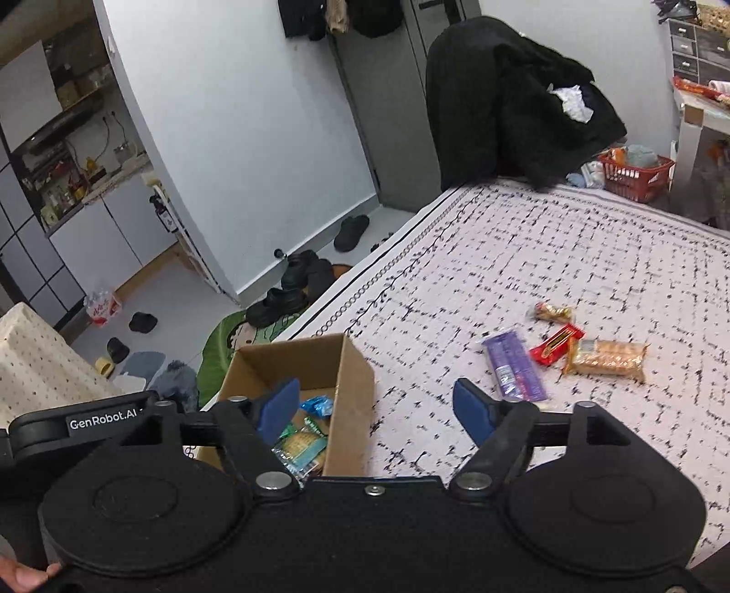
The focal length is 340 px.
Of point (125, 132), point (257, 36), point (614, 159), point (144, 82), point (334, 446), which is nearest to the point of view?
point (334, 446)

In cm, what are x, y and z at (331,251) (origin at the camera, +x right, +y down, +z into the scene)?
(-19.9, -22.7, 156.5)

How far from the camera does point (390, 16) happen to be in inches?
36.30

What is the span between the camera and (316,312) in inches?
21.18

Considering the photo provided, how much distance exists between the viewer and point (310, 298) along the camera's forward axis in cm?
128.8

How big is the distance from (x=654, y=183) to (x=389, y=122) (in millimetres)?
1167

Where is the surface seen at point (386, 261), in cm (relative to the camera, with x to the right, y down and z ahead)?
(2.0, -6.5, 57.5)

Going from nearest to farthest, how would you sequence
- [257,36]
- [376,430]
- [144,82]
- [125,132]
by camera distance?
1. [376,430]
2. [144,82]
3. [257,36]
4. [125,132]

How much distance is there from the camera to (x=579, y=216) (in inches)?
20.06

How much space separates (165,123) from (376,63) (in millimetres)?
877

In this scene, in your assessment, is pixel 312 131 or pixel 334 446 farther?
pixel 312 131

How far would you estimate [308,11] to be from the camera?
2.912 feet

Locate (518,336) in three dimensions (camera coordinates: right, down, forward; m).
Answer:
(0.164, 0.042, 0.364)

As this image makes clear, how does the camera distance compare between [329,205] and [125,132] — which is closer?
[329,205]

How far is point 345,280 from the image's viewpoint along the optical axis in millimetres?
568

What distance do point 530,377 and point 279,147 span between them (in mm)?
1337

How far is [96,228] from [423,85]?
2.134 meters

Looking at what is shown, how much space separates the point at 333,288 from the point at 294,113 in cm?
109.4

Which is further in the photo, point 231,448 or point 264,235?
point 264,235

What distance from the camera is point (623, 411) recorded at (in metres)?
0.263

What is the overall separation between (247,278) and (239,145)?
22.25 inches

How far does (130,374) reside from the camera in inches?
49.50

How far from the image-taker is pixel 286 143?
1308 millimetres
